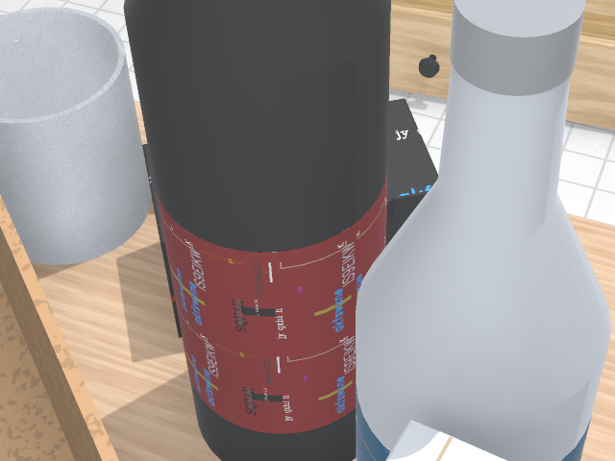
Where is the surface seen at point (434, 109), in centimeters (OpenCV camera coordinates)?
(17.3, -16.5, 161.1)

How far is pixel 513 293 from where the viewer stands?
0.32 m

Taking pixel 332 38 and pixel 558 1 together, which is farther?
pixel 332 38

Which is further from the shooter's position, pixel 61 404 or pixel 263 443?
pixel 263 443

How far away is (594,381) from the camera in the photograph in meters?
0.34

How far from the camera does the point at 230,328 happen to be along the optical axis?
455 mm

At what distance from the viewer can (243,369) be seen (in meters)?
0.47

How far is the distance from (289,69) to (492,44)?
0.11 m

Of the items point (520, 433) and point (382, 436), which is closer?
point (520, 433)

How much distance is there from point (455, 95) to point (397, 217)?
27.4cm

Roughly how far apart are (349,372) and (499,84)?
0.23 m

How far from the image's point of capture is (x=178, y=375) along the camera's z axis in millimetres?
574

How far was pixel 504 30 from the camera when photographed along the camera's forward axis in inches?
10.40

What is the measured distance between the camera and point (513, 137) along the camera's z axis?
0.28 metres

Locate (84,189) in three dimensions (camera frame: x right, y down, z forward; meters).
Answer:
(-0.111, -0.020, 0.592)

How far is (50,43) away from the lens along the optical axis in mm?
626

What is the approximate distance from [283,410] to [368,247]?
3.47 inches
